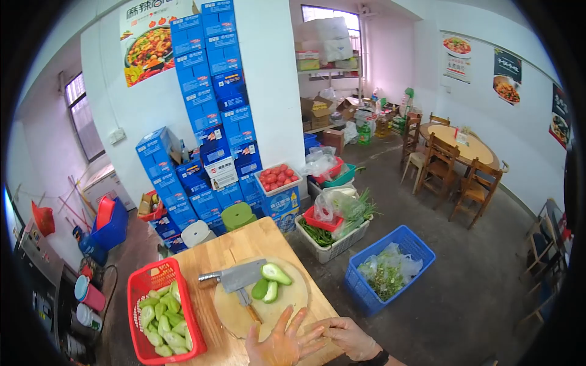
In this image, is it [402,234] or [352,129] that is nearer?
[402,234]

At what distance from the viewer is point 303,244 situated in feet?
5.223

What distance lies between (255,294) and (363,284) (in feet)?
2.599

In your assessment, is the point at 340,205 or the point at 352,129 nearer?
the point at 340,205

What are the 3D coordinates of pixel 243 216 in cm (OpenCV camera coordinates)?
(-36.4, 21.6, 131.6)

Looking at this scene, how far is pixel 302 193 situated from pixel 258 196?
0.513 meters

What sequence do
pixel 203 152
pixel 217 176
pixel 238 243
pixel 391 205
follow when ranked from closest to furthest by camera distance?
pixel 238 243 → pixel 203 152 → pixel 217 176 → pixel 391 205

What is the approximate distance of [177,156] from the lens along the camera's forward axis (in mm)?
1069

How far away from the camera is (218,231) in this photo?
57.28 inches

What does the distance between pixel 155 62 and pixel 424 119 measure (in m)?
3.275

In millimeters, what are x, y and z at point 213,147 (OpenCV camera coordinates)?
(-527, -257, 1148)

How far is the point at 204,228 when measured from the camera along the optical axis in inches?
46.48

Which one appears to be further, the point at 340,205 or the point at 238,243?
the point at 340,205

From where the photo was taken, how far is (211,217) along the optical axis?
53.39 inches

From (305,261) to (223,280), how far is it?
38.06 inches

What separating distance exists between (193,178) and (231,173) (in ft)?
0.944

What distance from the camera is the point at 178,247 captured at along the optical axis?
4.089 ft

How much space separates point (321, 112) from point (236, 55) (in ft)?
5.786

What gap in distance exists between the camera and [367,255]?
4.107ft

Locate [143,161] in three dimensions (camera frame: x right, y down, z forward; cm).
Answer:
(-88.3, -15.0, 84.3)

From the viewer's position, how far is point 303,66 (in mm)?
1924

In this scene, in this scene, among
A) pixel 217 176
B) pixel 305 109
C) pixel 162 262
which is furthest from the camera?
pixel 305 109

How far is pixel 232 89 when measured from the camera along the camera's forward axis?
3.320 feet
